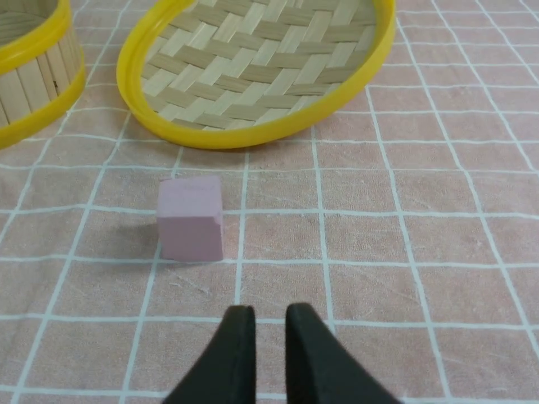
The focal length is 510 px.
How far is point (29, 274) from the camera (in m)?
0.292
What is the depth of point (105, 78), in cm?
45.6
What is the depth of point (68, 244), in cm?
30.9
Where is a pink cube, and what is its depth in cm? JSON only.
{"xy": [190, 195], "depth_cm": 28.6}
